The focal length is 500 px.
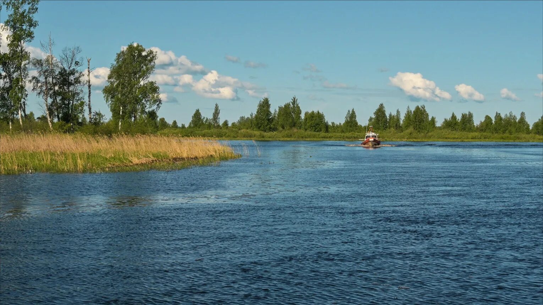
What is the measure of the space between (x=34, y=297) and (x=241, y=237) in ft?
15.8

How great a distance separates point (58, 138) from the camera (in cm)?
3438

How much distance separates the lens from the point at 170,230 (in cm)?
1177

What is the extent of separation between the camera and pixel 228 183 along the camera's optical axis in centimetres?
2252

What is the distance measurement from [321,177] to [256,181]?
4.24 metres

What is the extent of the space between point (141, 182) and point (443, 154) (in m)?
43.9

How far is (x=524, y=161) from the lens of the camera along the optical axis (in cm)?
4503

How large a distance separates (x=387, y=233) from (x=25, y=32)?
47.8 meters

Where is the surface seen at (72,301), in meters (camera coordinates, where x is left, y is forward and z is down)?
(2.75, 6.87, 2.07)

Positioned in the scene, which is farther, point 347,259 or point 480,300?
point 347,259

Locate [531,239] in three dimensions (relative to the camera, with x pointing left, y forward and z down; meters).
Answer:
(-5.83, 11.14, 1.97)

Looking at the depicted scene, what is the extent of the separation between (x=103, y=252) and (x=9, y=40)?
4680cm

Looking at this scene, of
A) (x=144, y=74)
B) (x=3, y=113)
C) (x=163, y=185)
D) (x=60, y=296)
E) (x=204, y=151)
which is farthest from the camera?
(x=144, y=74)

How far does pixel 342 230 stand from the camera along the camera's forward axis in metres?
11.8

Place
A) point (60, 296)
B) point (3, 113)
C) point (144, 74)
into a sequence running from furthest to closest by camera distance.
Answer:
1. point (144, 74)
2. point (3, 113)
3. point (60, 296)

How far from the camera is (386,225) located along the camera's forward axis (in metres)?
12.6

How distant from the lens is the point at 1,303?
685 centimetres

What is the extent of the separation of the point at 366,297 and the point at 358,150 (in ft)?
203

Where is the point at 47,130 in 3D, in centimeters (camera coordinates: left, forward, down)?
(1854, 4094, -183)

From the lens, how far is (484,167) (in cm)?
3656

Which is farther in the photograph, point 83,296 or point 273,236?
point 273,236

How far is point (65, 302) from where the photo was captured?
6824 mm
